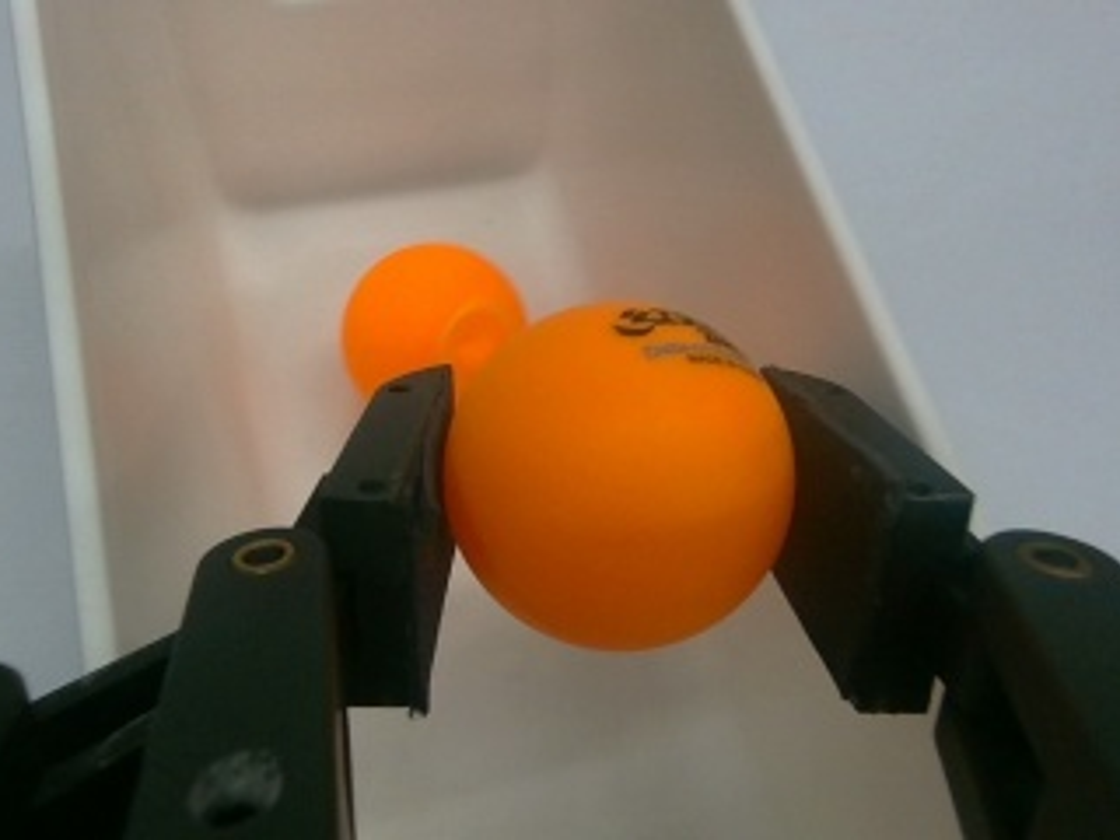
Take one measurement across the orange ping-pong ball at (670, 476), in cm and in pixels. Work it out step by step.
Real size ≈ 4.0 cm
Opposite edges: (449, 476), (796, 476)
Apparent size = 796 - 449 = 347 px
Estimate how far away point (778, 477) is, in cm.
8.5
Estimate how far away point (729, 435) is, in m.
0.081
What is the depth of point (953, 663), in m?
0.074
